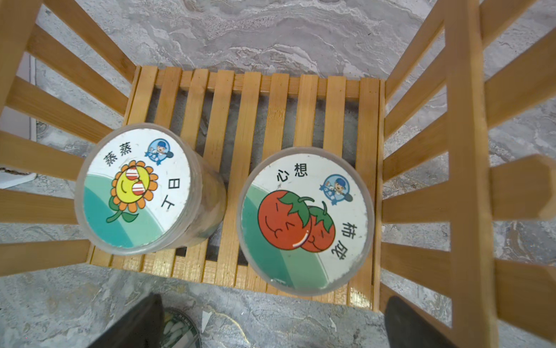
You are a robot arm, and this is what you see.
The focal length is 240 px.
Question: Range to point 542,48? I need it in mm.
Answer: 89 mm

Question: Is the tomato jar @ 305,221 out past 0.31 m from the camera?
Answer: No

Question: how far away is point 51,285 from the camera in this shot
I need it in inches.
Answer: 10.1 in

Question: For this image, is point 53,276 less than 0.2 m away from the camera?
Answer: No

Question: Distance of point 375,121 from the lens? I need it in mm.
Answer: 243 mm

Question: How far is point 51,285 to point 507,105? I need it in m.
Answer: 0.404 m

